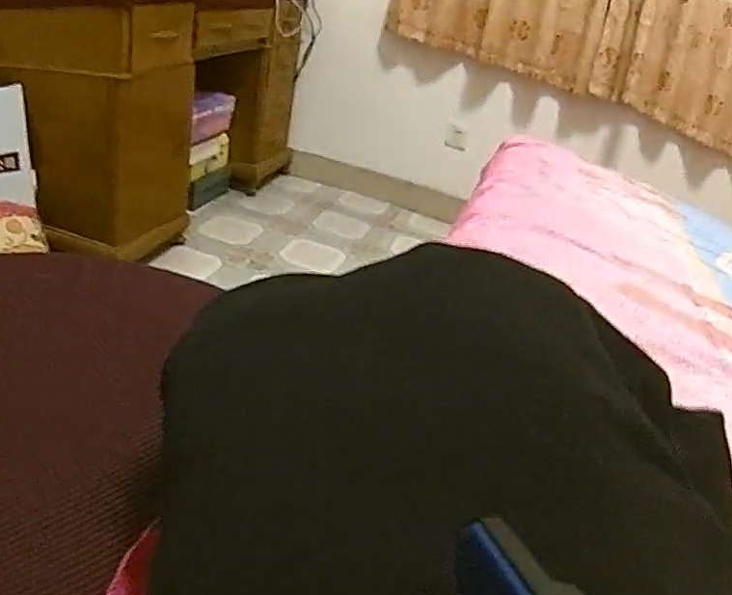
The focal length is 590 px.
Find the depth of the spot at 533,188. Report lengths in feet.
roughly 2.9 feet
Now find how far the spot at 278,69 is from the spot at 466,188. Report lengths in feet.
roughly 2.5 feet
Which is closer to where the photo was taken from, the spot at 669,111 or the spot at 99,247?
the spot at 99,247
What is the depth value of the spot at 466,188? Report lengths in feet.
roughly 6.7 feet
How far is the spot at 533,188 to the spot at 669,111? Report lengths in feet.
roughly 3.9 feet
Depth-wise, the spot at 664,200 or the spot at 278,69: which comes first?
the spot at 664,200
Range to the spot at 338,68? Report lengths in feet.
roughly 6.5 feet
